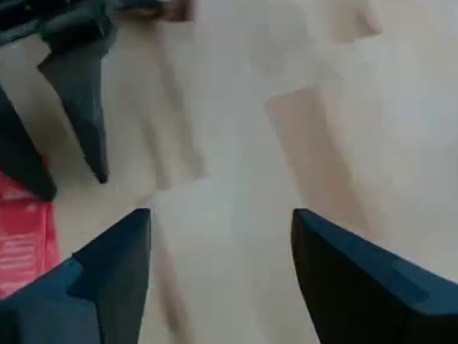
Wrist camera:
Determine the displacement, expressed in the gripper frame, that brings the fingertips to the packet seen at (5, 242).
The move is 0.108 meters left, 0.052 meters down and 0.073 meters forward.
